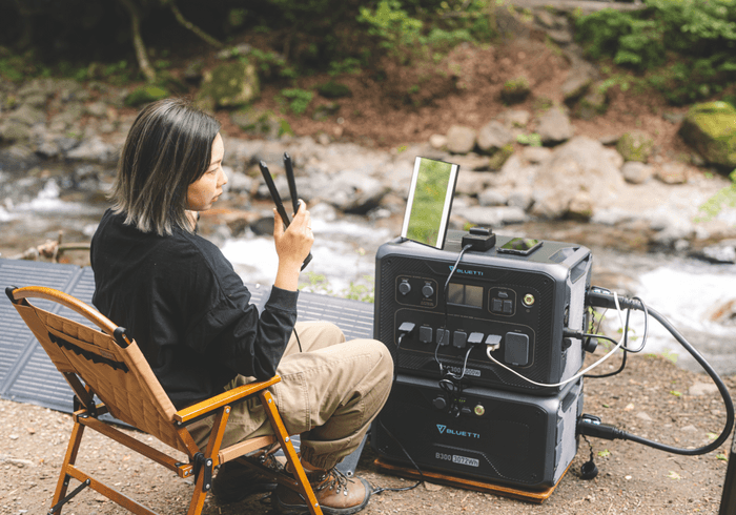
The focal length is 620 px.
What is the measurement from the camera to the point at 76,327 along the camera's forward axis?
1.70 m

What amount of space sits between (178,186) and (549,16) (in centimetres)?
1366

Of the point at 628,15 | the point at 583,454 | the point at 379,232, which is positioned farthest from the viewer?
the point at 628,15

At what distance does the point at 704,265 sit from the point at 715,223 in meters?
1.42

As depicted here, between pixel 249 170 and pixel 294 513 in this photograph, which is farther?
pixel 249 170

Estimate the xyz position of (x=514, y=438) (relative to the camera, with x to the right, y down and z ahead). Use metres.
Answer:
(0.57, 0.71, 2.42)

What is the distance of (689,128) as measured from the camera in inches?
413

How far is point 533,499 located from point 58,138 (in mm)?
12250

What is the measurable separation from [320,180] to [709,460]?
26.1ft

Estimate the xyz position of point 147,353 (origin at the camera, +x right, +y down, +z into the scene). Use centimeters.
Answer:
(-64, 28, 181)

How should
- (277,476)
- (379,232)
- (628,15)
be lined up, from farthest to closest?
(628,15) → (379,232) → (277,476)

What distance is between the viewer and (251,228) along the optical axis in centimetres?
800

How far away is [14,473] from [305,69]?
41.4 feet

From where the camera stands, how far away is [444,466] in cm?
256

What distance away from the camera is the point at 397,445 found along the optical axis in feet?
8.65

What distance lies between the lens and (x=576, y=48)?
1323 cm

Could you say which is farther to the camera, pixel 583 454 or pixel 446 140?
pixel 446 140

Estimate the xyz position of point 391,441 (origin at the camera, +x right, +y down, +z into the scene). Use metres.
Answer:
(0.10, 0.79, 2.65)

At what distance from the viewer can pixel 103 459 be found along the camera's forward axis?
2773 mm

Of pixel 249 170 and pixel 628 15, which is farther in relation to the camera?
pixel 628 15

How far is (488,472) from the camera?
2.50m

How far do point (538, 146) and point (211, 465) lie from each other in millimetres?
9970

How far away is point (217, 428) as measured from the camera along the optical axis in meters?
1.83
